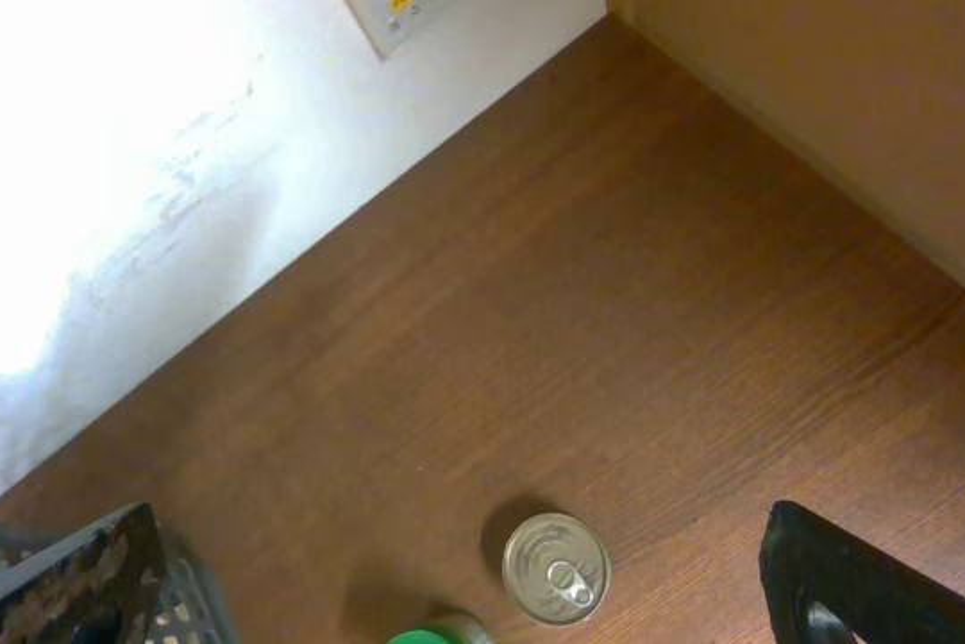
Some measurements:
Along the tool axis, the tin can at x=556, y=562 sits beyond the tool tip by 23 cm.
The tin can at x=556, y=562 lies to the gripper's right.
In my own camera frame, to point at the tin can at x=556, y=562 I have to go down.
